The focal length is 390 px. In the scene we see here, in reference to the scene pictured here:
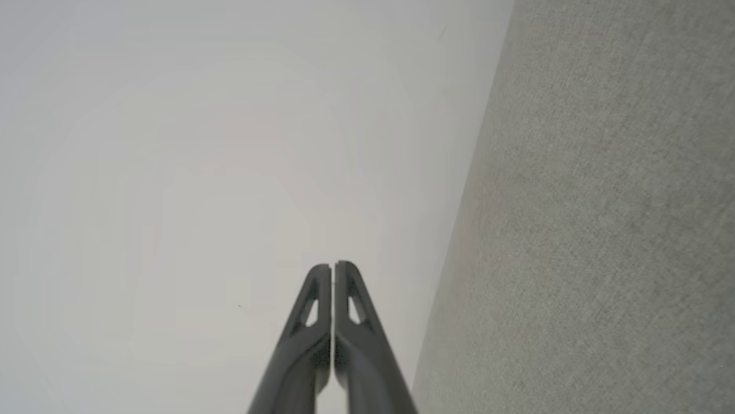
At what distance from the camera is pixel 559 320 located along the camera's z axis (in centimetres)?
23.1

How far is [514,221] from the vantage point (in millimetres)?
290

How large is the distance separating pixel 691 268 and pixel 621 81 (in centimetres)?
9.2

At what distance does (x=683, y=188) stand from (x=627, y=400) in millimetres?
96

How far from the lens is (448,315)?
432mm

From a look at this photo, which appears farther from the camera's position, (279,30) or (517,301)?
(279,30)

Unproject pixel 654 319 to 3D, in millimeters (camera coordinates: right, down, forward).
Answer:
(118, 47, 170)

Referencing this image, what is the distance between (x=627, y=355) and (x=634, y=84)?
12.2 centimetres

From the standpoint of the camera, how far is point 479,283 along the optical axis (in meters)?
0.34

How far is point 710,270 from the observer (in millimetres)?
147

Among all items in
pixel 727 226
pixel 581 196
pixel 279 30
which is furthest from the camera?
pixel 279 30

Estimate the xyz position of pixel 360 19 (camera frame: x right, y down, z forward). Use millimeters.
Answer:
(-9, -239, 494)

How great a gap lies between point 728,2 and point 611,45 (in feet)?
0.20

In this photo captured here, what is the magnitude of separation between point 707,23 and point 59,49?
1.925 ft

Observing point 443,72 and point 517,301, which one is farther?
point 443,72

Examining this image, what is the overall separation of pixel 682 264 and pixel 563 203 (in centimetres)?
7.9

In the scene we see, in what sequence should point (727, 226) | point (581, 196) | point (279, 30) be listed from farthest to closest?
point (279, 30), point (581, 196), point (727, 226)

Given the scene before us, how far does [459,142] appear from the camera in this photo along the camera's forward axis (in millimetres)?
580

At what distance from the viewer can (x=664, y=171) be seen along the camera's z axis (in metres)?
0.17

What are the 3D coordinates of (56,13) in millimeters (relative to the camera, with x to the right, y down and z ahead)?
(-366, -229, 409)

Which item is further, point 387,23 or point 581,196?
point 387,23

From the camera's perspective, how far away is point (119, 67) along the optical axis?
0.45m

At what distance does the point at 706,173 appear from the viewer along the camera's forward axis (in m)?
0.15
